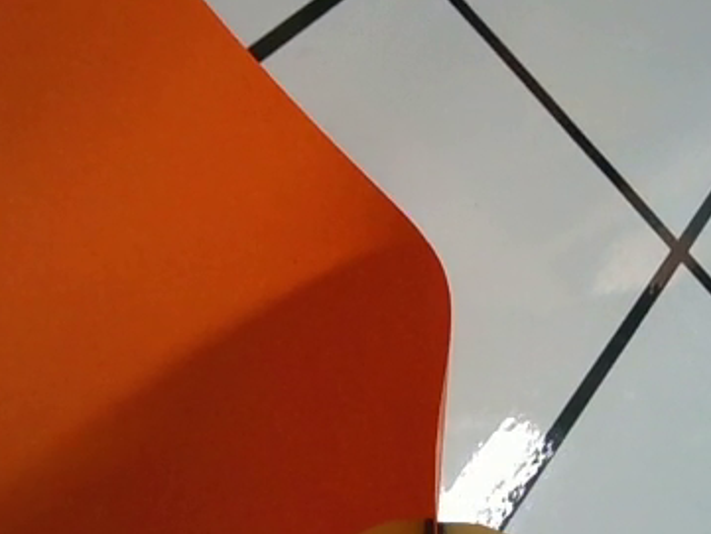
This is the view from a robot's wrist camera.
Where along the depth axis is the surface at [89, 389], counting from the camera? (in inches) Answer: The depth is 5.1 inches.
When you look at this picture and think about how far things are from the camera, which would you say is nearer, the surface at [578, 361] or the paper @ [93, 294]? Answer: Should be the paper @ [93, 294].
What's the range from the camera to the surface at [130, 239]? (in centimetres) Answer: Its depth is about 13.9 centimetres.
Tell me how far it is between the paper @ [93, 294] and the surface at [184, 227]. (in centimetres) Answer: Somewhere around 2.0 centimetres.
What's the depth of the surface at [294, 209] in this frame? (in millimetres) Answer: About 153 millimetres.
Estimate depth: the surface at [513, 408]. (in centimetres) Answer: The depth is 16.1 centimetres.
